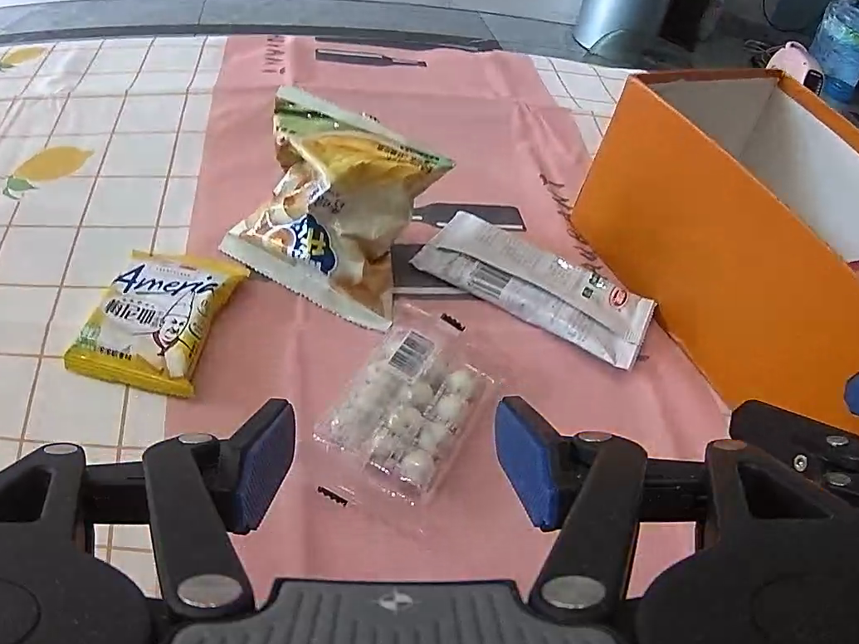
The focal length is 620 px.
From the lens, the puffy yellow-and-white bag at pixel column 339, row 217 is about 313 millimeters away.
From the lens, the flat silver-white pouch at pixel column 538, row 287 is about 344 millimeters away.
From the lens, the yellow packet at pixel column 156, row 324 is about 284 millimeters away.
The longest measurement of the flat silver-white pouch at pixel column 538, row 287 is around 138 millimeters.
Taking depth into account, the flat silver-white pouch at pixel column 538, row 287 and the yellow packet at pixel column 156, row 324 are 206 millimeters apart.
